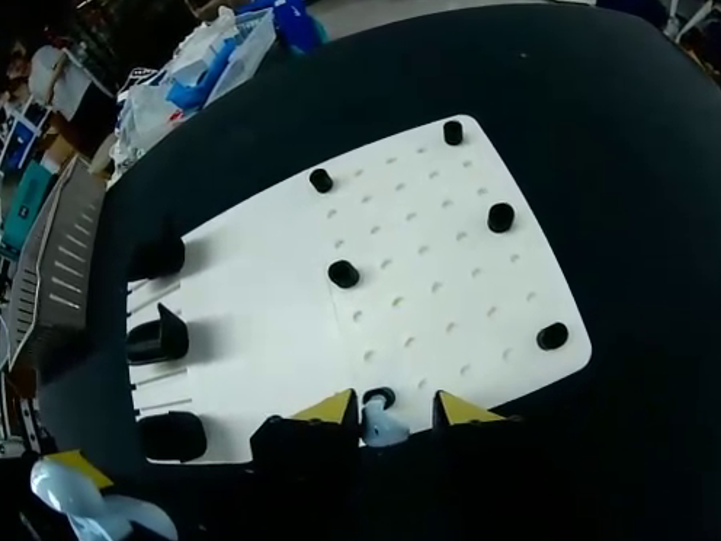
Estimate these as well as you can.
Find the depth of pixel (234, 316). (Unit: centimeters) Tell me briefly. From the lens, pixel (234, 316) is about 16.9 cm away.
Pick the nearer of pixel (512, 178) and pixel (198, 293). Use a full sentence. Weighing pixel (512, 178) against pixel (198, 293) for camera distance, the nearer is pixel (512, 178).
Can you measure pixel (512, 178) to the white board at (420, 233), in centimeters? Use a full sentence. The Euclidean distance from pixel (512, 178) to the white board at (420, 233) measures 6.0 cm.
Is pixel (170, 231) nearer the camera than the white board at (420, 233), or is it the reverse? Use a full sentence. Comparing pixel (170, 231) and the white board at (420, 233), the smaller distance from the camera belongs to the white board at (420, 233).
Let me know the depth of pixel (634, 210). (Unit: centimeters) Tell me briefly. The distance between the lens and pixel (634, 210) is 12.3 cm.
